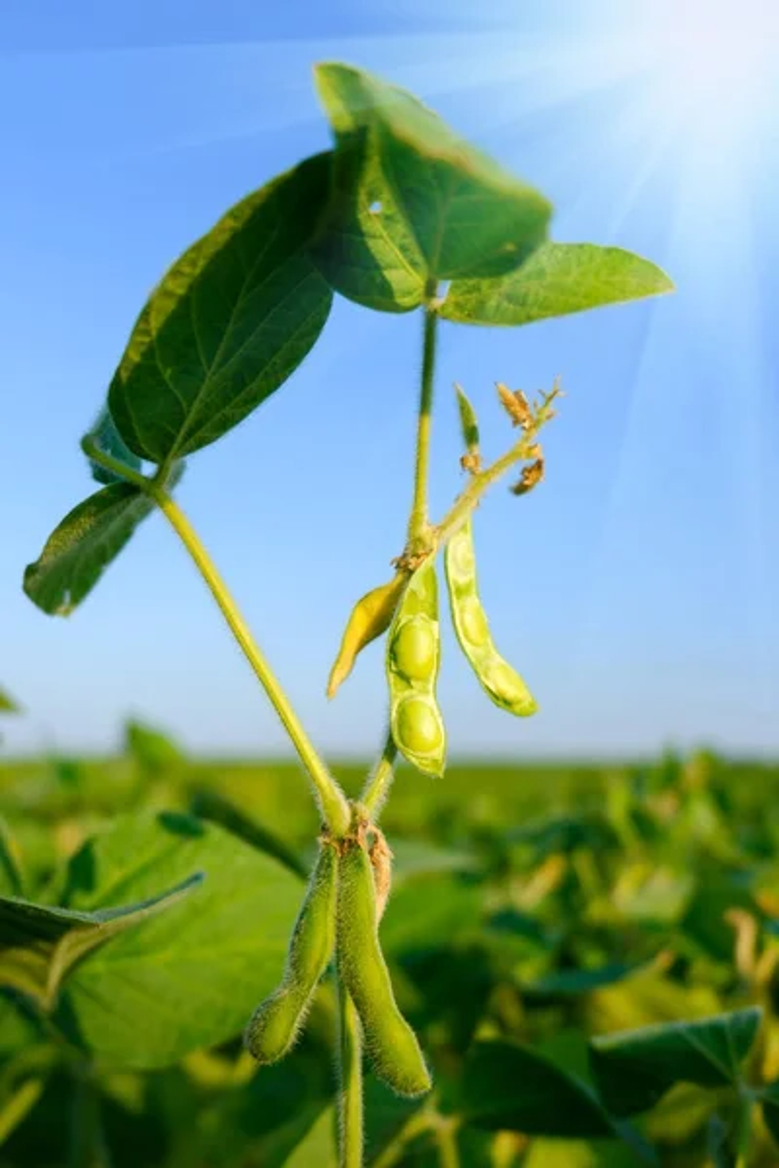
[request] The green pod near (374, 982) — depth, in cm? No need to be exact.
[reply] 32cm.
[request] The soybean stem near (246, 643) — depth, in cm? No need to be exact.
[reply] 34cm.
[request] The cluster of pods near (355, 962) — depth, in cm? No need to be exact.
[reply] 32cm.
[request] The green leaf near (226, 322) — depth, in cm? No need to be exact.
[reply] 33cm.
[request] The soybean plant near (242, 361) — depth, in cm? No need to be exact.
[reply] 34cm.
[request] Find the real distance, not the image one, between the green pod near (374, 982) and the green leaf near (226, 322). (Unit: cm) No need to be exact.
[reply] 12cm.
